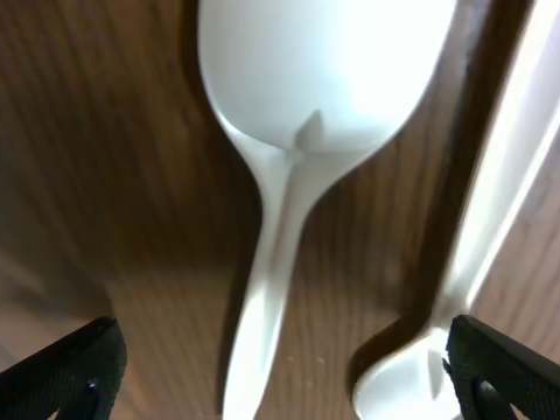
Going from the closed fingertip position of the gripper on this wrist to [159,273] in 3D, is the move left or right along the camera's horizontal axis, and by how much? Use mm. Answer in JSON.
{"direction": "left", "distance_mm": 29}

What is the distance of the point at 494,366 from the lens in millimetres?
76

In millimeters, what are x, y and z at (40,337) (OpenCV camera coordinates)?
(-69, 37, 108)

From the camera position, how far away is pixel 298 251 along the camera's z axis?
0.088 metres

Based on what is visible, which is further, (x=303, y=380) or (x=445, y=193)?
(x=303, y=380)

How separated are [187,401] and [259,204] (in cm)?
8.8

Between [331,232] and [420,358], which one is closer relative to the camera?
[331,232]

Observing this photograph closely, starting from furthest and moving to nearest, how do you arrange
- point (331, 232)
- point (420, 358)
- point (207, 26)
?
point (420, 358), point (331, 232), point (207, 26)

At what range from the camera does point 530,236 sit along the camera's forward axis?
8.6 cm

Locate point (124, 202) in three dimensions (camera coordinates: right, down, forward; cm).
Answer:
(-3.3, -0.2, 8.0)

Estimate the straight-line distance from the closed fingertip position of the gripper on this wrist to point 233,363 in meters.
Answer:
0.025

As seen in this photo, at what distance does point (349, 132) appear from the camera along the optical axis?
69 millimetres

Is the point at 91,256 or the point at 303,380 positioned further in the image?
the point at 303,380

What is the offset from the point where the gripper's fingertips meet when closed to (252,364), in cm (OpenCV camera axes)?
(-0.8, 1.2, 1.8)

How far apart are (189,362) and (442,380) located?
0.078 m

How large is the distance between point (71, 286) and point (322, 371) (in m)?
0.077

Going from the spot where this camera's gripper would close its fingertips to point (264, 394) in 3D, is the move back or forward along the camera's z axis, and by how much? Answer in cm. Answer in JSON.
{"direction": "forward", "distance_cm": 3.2}

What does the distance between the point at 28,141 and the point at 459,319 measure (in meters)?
0.102

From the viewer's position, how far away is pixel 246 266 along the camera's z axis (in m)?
0.091

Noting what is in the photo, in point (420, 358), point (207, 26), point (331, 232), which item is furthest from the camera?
point (420, 358)

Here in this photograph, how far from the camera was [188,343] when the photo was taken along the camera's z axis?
4.33 inches

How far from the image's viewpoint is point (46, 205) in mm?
80

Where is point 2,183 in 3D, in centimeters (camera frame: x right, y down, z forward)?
(-5.7, -0.5, 7.7)

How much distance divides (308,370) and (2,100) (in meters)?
0.105

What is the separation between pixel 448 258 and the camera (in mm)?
89

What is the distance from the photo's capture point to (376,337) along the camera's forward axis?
0.354ft

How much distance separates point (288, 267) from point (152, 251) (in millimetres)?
32
